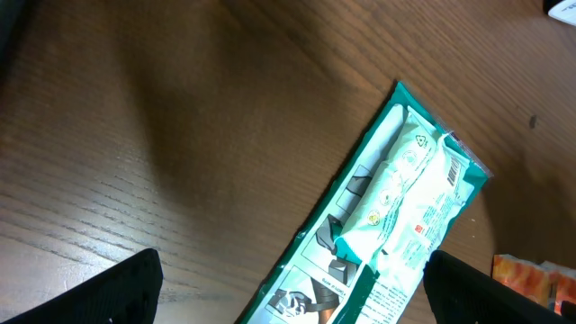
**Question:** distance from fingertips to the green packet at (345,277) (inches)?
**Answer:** 6.1

